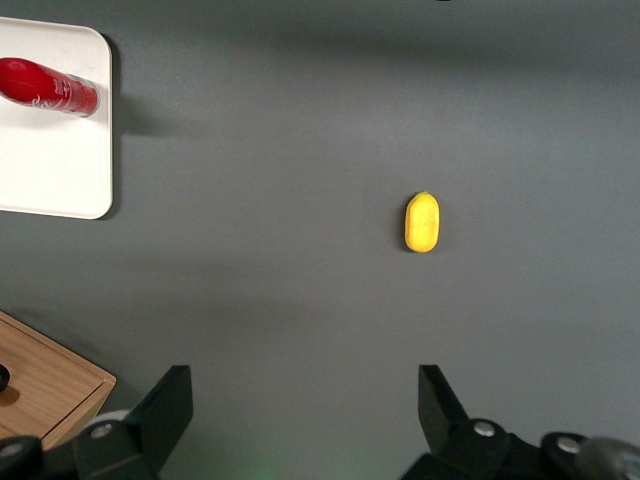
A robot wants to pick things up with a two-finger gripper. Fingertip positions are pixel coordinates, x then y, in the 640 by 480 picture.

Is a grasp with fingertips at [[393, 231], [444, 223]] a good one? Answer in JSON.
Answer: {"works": true}

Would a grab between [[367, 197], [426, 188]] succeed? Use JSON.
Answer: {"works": false, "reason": "slips"}

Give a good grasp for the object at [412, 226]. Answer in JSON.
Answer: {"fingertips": [[397, 221], [441, 220]]}

